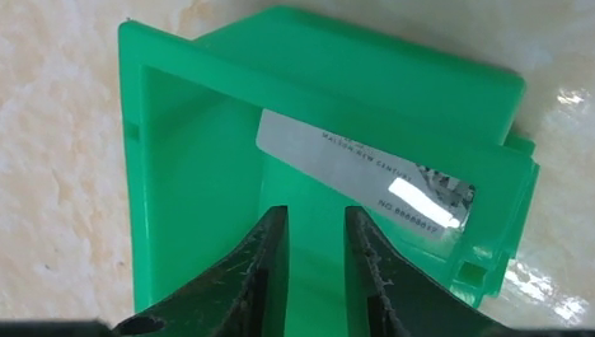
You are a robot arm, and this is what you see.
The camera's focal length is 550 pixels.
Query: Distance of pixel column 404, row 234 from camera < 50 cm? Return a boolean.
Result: true
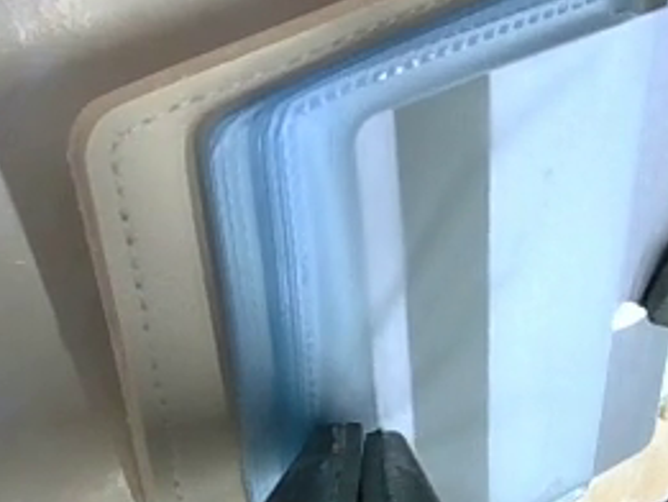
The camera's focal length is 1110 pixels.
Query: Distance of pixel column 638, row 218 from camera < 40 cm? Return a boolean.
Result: true
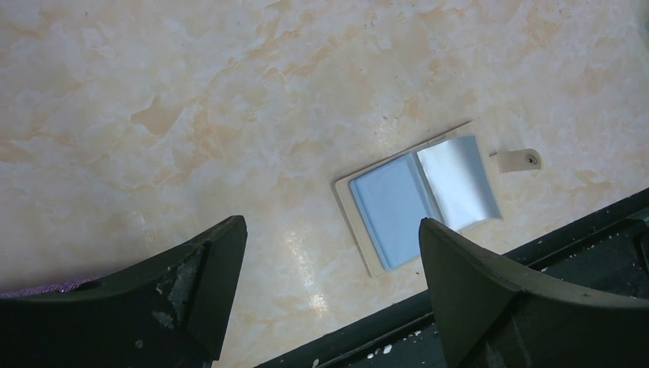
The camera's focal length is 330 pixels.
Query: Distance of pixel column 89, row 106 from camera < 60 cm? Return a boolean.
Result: true
